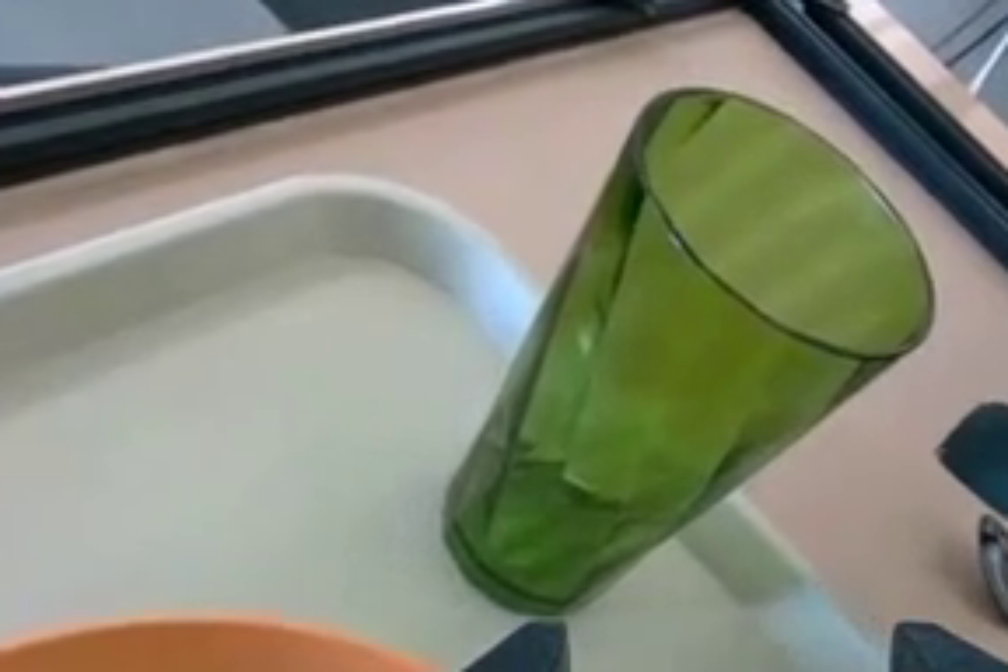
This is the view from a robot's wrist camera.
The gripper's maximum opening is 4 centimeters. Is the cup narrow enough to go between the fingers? no
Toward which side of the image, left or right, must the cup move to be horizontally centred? left
